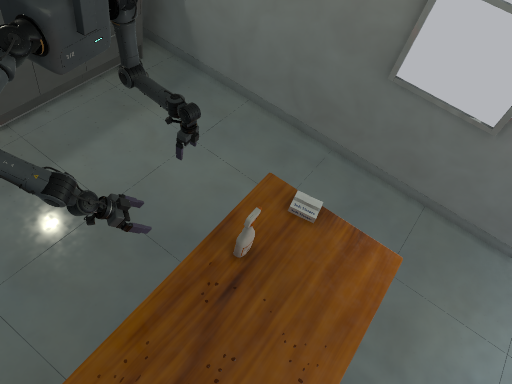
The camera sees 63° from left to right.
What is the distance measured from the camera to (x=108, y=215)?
48.55 inches

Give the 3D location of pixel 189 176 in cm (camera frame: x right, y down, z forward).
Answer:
(-48.8, -11.4, 306.9)

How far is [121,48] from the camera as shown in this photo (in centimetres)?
168.9

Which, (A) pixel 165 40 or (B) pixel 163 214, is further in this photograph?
(A) pixel 165 40

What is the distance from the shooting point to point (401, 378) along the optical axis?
2.434 meters

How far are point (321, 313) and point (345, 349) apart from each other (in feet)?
0.553

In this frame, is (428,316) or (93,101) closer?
(428,316)

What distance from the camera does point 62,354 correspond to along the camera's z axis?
2.170 m

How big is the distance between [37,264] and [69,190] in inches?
62.09

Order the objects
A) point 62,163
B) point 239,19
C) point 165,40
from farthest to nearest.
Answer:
point 165,40 → point 239,19 → point 62,163

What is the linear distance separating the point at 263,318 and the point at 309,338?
0.202 meters

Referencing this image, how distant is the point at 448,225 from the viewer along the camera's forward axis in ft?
10.692

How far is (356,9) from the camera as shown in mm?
2740

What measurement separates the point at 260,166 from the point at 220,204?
0.507 m

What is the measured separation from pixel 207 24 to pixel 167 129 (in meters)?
0.980

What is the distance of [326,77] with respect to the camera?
316.9cm

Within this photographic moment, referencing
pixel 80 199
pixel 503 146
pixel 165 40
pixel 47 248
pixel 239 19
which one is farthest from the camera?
pixel 165 40

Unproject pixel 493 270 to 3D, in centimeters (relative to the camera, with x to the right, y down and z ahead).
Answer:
(174.0, 57.5, 306.5)

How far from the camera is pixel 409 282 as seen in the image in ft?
9.381

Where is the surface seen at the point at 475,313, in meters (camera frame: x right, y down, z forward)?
(1.472, 0.815, 2.806)

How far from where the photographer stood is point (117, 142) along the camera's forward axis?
314.0 centimetres

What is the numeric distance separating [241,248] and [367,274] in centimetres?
61.2

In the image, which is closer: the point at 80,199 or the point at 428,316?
the point at 80,199
